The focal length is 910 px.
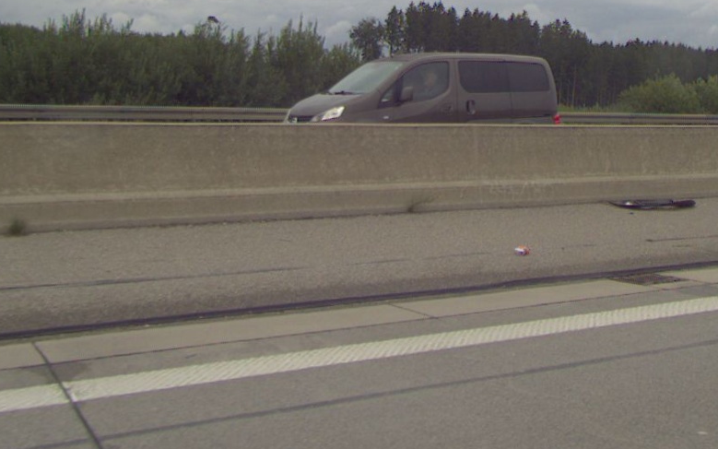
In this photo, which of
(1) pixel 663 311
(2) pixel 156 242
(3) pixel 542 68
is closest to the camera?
(1) pixel 663 311

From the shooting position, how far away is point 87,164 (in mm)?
8094

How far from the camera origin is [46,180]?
7895 mm

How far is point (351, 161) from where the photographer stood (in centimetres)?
929

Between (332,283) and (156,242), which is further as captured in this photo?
(156,242)

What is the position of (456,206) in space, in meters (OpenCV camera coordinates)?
(1.05, -0.18, 9.68)

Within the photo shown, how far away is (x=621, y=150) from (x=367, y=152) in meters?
3.60

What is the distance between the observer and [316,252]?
7774 millimetres

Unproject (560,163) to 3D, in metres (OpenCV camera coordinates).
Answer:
(2.39, -0.69, 10.64)

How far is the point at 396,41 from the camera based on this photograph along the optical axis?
56.8 metres

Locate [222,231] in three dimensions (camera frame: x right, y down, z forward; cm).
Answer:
(-119, 5, 815)

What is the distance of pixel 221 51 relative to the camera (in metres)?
53.5

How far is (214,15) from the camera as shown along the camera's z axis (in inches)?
1988

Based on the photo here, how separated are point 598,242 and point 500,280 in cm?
176

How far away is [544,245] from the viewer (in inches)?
338

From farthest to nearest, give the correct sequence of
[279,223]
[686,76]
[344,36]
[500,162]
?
[686,76] > [344,36] > [500,162] > [279,223]

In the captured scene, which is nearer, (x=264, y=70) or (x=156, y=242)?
(x=156, y=242)

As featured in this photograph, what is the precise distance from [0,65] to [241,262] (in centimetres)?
4154

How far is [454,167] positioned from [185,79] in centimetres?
4070

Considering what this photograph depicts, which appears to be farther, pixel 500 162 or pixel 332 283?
pixel 500 162

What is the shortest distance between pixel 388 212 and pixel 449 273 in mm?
1911

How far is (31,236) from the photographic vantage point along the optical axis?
7.60 metres

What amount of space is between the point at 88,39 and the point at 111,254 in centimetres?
4335
